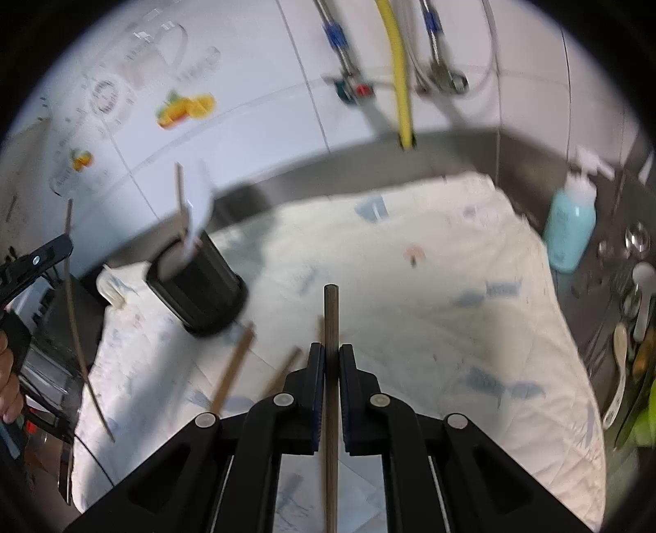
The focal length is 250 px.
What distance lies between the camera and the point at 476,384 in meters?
0.18

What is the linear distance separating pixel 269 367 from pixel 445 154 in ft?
1.31

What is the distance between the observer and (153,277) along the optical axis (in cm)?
27.1

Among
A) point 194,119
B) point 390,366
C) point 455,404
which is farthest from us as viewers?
point 194,119

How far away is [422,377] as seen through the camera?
20.3cm

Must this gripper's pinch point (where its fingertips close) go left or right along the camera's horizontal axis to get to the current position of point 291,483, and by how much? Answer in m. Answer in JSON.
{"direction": "left", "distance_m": 0.033}

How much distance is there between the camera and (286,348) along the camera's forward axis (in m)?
0.27

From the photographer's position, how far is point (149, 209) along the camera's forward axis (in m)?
0.36

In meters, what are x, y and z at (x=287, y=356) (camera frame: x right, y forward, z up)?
(-0.045, 0.259, -0.078)

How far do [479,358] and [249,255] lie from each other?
35.8 cm

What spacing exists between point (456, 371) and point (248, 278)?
0.988 ft

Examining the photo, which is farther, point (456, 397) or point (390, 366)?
point (390, 366)

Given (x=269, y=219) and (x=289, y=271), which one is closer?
(x=289, y=271)

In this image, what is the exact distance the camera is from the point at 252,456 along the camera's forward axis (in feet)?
0.18

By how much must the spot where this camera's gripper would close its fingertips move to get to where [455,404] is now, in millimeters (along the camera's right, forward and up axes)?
(106, 47, -67)

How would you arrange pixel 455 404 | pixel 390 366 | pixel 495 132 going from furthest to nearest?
pixel 495 132 > pixel 390 366 > pixel 455 404

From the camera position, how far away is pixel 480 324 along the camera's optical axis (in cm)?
21.6

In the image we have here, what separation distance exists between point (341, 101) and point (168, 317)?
43.2 centimetres

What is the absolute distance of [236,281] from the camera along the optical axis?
330 mm

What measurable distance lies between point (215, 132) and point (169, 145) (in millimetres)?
83

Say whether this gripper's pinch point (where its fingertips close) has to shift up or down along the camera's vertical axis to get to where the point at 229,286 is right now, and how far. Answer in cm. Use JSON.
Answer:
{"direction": "up", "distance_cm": 3.2}

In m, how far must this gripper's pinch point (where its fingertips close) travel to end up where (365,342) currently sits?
0.12

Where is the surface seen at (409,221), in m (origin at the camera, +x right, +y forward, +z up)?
(0.116, 0.342, 0.089)

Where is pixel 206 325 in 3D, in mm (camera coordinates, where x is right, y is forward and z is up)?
(-159, 297, -56)

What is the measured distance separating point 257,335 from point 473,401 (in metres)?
0.24

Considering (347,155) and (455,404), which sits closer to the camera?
(455,404)

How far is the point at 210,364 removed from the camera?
275 millimetres
